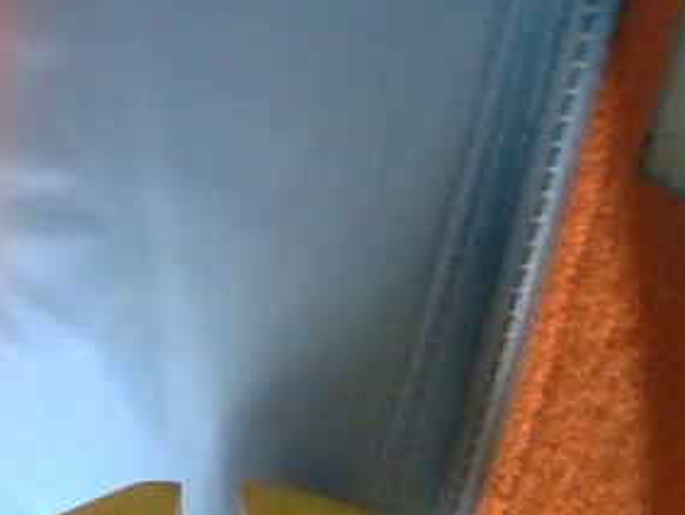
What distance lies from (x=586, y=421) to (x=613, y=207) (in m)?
0.019

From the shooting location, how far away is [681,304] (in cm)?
7.9

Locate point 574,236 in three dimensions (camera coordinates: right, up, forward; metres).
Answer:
(0.018, 0.002, 0.081)

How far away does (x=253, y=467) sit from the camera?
0.094m

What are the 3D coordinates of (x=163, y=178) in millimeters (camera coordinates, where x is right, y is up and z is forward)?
(-17, 8, 91)

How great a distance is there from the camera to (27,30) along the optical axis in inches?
3.75

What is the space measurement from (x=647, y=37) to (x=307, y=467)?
48mm

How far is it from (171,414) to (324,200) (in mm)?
28

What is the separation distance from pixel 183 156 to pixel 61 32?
19mm

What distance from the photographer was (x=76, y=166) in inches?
3.75

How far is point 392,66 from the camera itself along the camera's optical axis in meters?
0.079

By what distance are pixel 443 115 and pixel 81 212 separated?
4.0cm

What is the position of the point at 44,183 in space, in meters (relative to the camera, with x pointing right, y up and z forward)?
(-0.032, 0.008, 0.098)

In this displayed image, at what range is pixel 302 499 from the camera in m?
0.086

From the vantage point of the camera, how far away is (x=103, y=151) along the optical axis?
0.307ft

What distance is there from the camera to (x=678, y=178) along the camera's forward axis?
0.078m

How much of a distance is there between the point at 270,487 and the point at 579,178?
0.038 m

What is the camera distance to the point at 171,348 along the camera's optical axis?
9.3cm
